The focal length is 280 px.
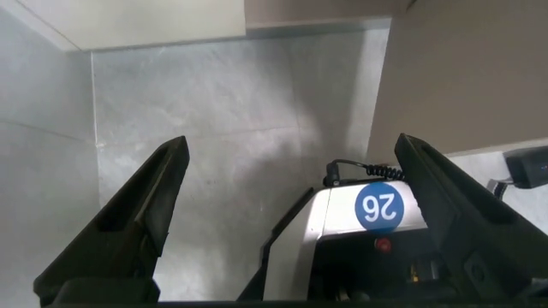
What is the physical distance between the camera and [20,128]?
0.50 meters

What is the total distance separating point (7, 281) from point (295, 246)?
1.561ft

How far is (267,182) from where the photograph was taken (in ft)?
2.44

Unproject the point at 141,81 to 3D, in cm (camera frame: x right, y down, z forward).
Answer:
(-35.0, -20.3, 73.9)

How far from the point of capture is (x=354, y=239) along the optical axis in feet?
1.70

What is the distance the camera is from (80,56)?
0.69 m

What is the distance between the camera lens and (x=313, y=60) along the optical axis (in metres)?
0.78

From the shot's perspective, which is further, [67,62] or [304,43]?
[304,43]

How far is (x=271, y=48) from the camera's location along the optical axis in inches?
30.50

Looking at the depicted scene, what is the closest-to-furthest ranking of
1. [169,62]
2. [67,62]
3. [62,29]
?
[62,29] < [67,62] < [169,62]

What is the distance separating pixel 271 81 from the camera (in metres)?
0.77

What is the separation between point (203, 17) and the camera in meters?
0.57

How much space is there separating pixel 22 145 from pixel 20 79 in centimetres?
12.2

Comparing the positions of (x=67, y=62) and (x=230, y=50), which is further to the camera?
(x=230, y=50)

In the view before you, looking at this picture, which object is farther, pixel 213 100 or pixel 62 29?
pixel 213 100

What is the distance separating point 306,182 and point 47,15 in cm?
65.0

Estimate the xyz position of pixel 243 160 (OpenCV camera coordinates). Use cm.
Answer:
(-7.7, 0.8, 74.4)

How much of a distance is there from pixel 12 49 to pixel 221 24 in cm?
38.7

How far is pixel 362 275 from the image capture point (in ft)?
1.69

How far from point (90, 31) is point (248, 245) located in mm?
605

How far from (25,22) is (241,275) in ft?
2.33

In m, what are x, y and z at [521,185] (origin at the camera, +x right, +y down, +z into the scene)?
(0.712, 0.080, 0.777)

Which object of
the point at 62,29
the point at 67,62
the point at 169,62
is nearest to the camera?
the point at 62,29
